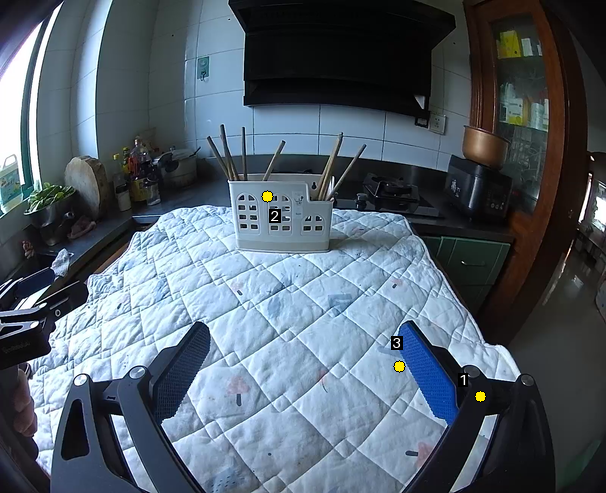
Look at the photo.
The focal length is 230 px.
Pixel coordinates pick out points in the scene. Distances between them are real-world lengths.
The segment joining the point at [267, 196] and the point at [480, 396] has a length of 0.40 m.
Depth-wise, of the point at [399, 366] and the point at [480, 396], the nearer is the point at [480, 396].
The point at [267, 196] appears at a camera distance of 0.40 m.
